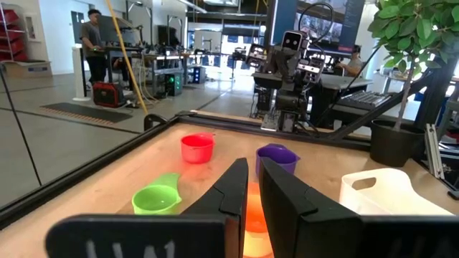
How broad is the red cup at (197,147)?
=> Best guess: 72 mm.
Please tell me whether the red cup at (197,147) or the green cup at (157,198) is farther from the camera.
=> The red cup is more distant.
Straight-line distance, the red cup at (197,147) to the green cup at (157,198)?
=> That's roughly 162 mm.
